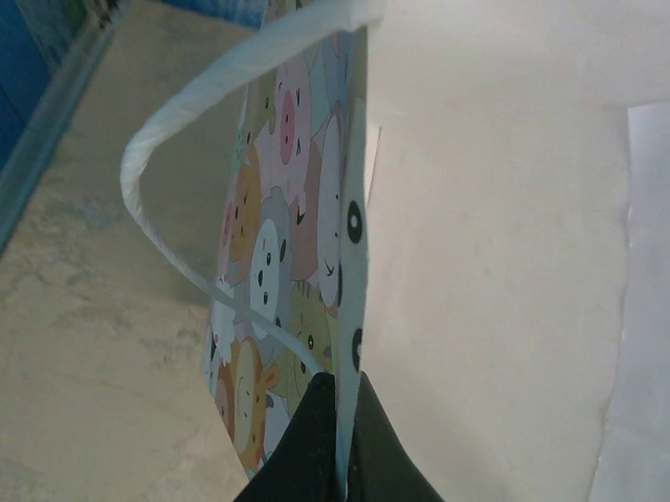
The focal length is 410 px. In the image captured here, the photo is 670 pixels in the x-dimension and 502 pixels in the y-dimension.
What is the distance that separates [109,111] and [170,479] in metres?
0.417

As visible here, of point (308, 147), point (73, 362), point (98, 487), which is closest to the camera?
point (308, 147)

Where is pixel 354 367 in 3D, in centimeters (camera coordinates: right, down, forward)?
(0.3, 2.1, 7.5)

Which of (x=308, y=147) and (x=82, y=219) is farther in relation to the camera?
(x=82, y=219)

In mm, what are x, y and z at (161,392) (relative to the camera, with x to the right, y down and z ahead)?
(-169, 136, 391)

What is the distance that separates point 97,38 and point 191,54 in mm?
134

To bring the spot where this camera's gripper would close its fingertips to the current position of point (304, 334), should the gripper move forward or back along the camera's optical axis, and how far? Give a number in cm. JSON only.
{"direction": "forward", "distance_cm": 2.5}

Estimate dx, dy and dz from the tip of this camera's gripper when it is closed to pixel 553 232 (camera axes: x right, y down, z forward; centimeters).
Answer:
(19.4, -5.0, 26.9)

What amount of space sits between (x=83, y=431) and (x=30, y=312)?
126 millimetres

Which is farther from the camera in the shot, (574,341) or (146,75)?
(146,75)

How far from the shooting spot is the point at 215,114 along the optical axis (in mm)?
525

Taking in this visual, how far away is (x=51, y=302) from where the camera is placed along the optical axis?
399 mm

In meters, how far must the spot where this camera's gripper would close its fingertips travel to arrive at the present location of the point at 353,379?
0.024

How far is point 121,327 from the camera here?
0.405 metres

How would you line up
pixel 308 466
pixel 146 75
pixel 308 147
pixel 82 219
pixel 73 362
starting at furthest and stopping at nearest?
pixel 146 75, pixel 82 219, pixel 73 362, pixel 308 147, pixel 308 466

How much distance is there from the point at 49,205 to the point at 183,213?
0.137 metres

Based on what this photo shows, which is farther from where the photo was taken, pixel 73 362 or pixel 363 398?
pixel 73 362

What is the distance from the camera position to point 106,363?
0.390 meters

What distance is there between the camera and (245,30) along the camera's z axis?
593 millimetres

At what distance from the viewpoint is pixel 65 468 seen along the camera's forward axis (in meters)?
0.352

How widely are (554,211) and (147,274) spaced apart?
15.93 inches

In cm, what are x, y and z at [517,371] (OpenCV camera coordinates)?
(16.4, 10.9, 36.9)

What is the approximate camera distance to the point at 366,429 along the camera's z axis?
66 millimetres

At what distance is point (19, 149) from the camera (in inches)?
19.10

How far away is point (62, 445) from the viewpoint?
357mm

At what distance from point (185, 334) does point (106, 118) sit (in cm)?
28.3

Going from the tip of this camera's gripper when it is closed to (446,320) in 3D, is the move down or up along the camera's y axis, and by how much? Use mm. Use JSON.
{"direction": "down", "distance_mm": 28}
